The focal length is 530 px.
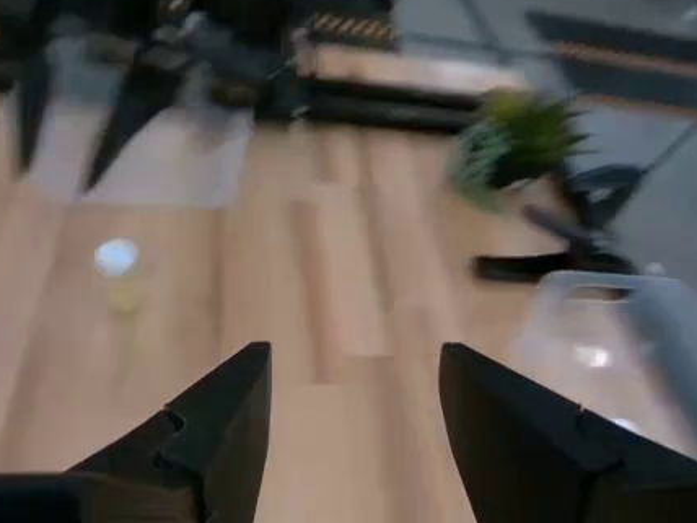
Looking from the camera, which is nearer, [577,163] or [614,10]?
[577,163]

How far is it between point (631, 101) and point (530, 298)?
2.809 meters

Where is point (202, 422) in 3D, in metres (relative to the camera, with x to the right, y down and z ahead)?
(-0.019, 0.021, 0.069)

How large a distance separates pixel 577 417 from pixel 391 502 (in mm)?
314

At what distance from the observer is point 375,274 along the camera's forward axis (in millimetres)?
484

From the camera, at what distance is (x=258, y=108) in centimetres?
58.6

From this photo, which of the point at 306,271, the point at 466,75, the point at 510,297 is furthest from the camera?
the point at 466,75

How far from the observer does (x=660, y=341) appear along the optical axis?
19.28 inches

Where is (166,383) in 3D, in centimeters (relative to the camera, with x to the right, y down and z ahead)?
(-13.0, 8.8, 37.0)

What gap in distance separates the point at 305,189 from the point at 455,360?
0.452 meters

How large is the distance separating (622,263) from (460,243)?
5.80 inches

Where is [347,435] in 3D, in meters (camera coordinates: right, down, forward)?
(-0.001, 0.125, 0.378)

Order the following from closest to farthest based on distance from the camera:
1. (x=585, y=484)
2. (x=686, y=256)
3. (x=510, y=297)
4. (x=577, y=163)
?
1. (x=585, y=484)
2. (x=510, y=297)
3. (x=577, y=163)
4. (x=686, y=256)

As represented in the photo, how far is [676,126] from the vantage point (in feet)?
9.120

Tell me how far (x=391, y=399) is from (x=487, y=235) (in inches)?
9.00

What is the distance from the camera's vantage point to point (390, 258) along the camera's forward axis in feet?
1.649

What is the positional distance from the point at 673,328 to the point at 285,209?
36.3cm

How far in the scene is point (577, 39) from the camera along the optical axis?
3.230m

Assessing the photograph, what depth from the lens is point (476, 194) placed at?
58.8 centimetres

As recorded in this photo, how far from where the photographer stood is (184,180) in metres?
0.486

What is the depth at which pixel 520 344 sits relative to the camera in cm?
47.0

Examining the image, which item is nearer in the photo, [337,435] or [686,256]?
[337,435]

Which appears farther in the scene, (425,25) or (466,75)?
(425,25)
